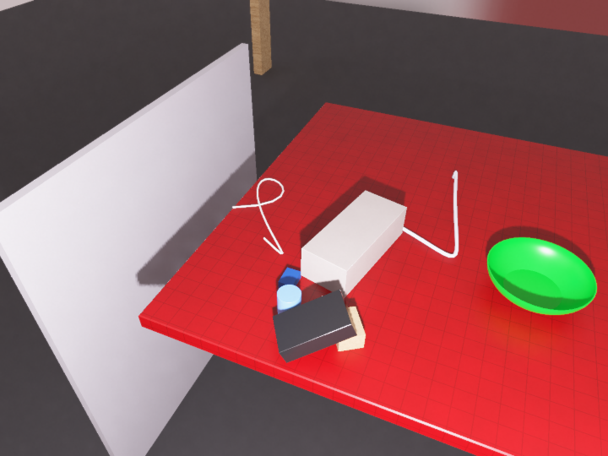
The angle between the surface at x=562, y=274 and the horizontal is 40 degrees.
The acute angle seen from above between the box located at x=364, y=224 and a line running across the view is 54 degrees.
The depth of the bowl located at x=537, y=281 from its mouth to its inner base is 42 mm.
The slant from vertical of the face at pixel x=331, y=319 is 69 degrees.
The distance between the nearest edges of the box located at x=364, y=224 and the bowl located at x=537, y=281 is 159 mm.
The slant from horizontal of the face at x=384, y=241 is 90 degrees.
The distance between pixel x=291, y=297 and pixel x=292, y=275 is 80 mm.
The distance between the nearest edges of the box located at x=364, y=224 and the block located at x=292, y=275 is 4 mm.
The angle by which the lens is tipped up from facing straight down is 50 degrees.
